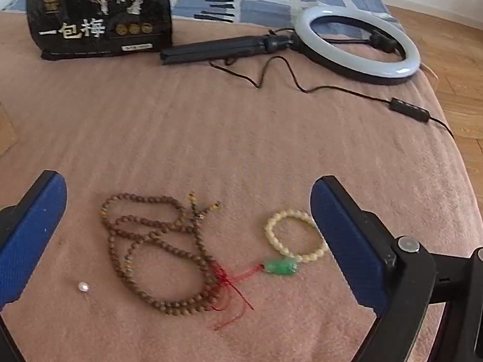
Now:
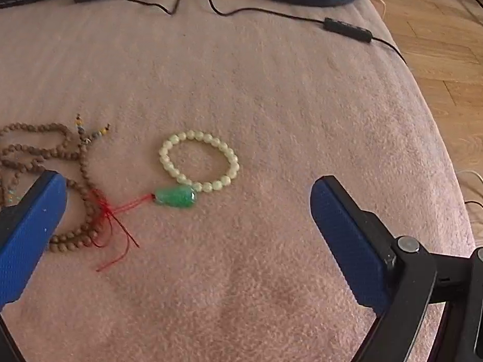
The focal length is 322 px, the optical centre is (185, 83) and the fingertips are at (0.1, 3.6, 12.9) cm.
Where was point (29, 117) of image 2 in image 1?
[135, 186]
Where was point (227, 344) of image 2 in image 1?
out of view
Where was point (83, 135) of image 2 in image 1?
[196, 210]
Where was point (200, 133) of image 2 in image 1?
[297, 211]
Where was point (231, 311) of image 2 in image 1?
[320, 355]
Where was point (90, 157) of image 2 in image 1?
[204, 231]
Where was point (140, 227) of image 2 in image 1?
[252, 293]
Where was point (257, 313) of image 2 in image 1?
[339, 355]
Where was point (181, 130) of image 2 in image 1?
[282, 209]
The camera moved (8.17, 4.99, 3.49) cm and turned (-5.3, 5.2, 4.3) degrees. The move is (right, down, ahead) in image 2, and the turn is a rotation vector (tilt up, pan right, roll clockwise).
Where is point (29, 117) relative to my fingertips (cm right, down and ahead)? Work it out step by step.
Same point in image 1: (135, 186)
Lens distortion: too large to triangulate
Depth ≈ 29.5 cm
Right of the camera ≈ -15.6 cm
Down from the camera ≈ 3.5 cm
Offset = (right, down, depth) − fingertips = (-15.6, 3.5, 29.5) − (0.1, 3.6, 12.9) = (-15.7, -0.1, 16.6) cm
Between the fingers? no
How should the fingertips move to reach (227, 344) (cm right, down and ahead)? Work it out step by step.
Same point in image 1: out of view, so can't triangulate
Depth ≈ 15.5 cm
Right of the camera ≈ 2.7 cm
Down from the camera ≈ 16.8 cm
Offset = (right, down, depth) − fingertips = (2.7, 16.8, 15.5) − (0.1, 3.6, 12.9) = (2.6, 13.2, 2.6) cm
Between the fingers? no
